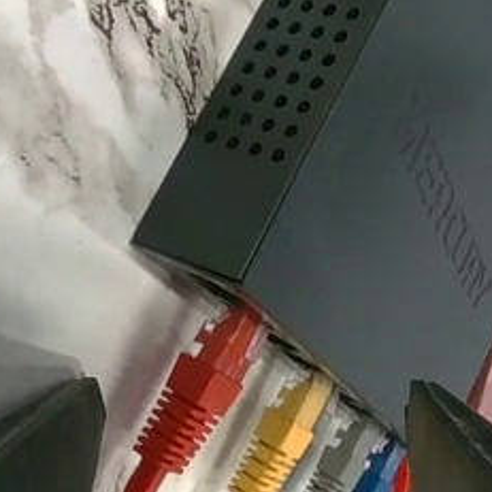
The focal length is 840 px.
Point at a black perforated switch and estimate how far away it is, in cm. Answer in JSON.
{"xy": [358, 179], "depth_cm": 16.0}
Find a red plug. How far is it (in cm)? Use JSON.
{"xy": [203, 388], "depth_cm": 15.7}
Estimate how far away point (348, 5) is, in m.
0.150
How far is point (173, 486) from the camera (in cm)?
18.9
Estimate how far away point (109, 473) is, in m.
0.167
